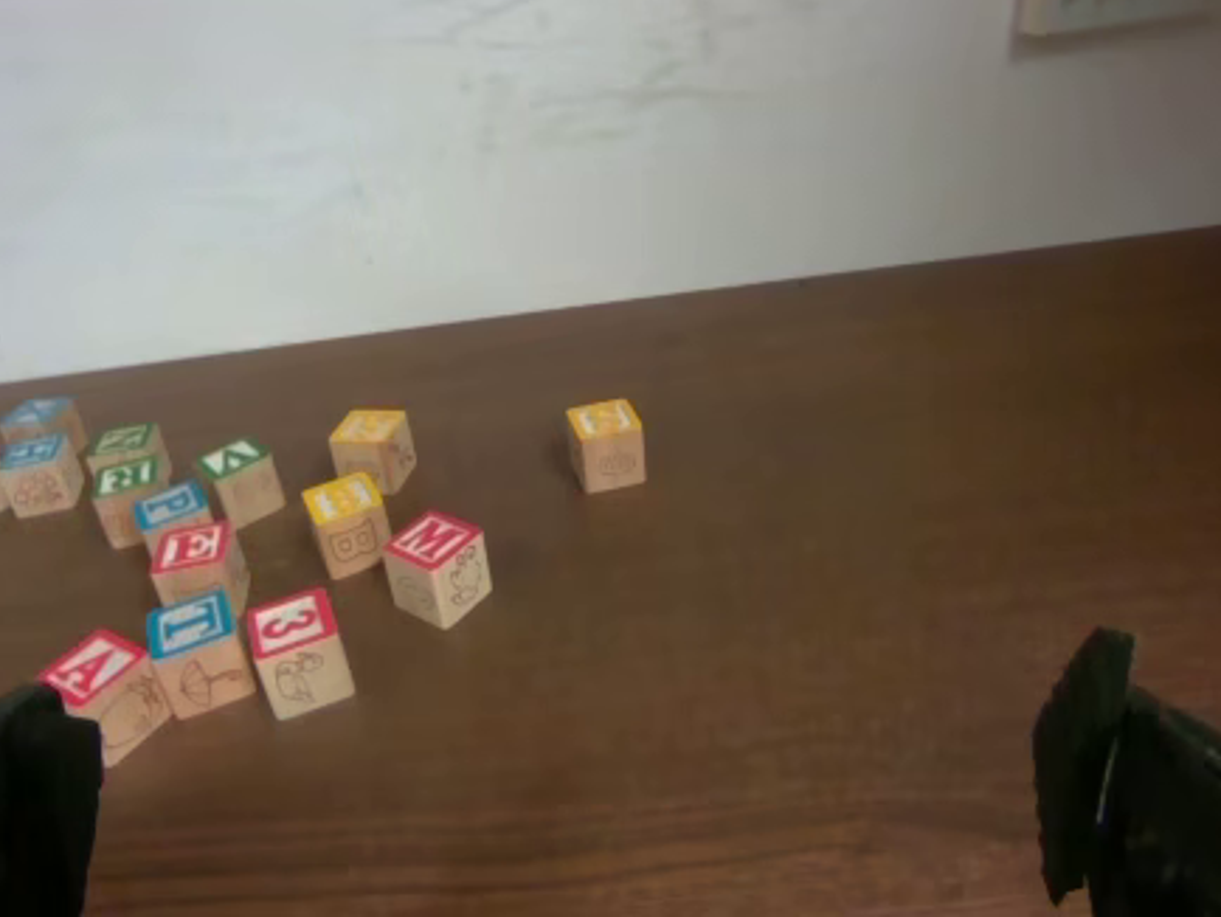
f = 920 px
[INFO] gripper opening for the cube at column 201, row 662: 1.2 inches
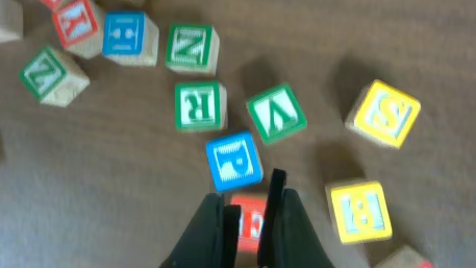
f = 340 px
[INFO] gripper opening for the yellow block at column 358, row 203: 1.2 inches
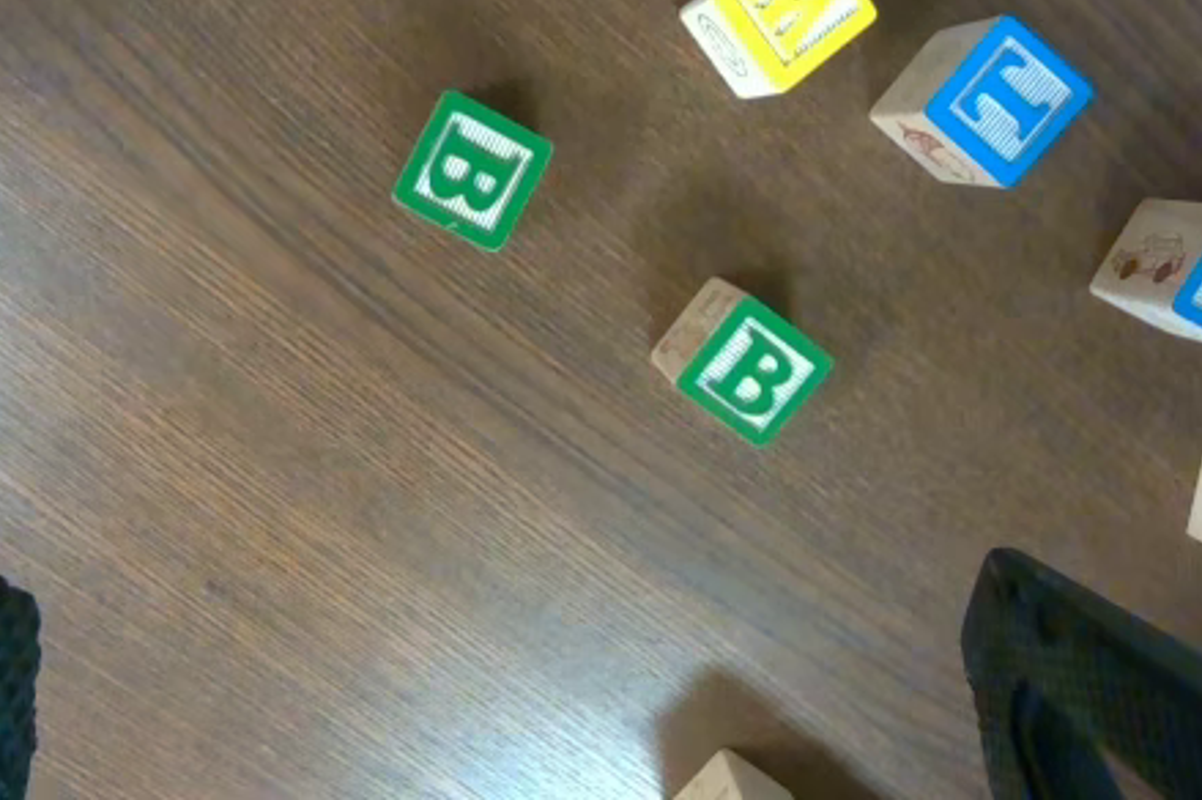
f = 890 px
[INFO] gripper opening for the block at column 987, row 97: 1.6 inches
